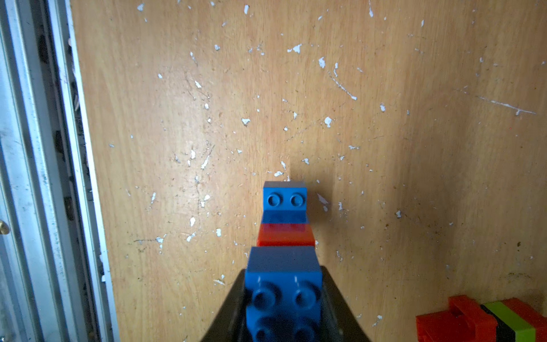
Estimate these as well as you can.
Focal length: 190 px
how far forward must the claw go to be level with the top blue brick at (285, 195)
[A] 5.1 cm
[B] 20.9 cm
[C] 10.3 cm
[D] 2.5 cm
A
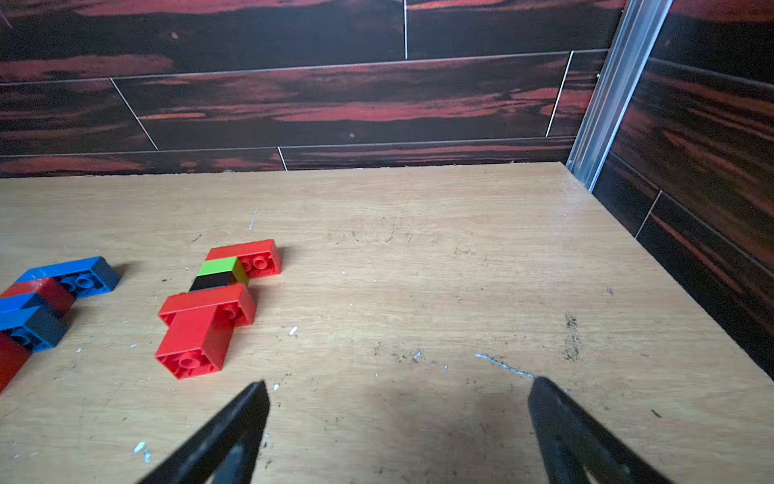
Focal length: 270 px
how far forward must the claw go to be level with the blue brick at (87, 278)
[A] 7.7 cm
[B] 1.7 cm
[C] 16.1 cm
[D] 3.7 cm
C
